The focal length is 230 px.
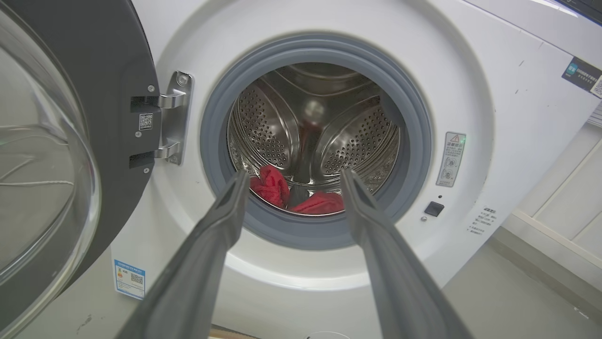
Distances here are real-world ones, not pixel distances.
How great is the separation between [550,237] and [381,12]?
1.872 m

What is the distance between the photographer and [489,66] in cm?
25.7

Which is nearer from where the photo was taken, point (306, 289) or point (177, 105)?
point (177, 105)

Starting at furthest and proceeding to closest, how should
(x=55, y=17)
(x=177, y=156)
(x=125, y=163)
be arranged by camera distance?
1. (x=177, y=156)
2. (x=125, y=163)
3. (x=55, y=17)

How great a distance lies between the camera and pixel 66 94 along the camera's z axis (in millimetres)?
198

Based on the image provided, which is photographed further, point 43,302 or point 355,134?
point 355,134

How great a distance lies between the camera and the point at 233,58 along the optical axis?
0.299m

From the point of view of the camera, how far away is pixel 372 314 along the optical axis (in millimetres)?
452

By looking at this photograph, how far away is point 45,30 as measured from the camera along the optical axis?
0.546 ft

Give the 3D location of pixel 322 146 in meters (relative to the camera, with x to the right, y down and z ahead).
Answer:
(0.077, -0.055, 0.744)

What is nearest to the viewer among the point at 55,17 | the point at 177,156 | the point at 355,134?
the point at 55,17

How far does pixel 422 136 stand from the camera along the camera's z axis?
0.314 m

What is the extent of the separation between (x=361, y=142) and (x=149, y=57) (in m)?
0.609

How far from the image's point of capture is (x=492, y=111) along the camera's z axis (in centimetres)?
27.8

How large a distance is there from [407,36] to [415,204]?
0.788 ft

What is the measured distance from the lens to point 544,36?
24.0 cm

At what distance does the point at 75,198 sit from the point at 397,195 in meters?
0.388

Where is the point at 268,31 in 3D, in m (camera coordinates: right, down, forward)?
(-0.037, -0.162, 0.282)

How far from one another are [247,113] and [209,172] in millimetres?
397

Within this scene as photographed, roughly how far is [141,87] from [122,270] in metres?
0.422

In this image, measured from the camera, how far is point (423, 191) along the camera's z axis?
35.2 cm

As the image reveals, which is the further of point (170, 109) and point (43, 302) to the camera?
point (170, 109)

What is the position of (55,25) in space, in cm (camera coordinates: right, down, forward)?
(-19.0, -10.9, 17.0)
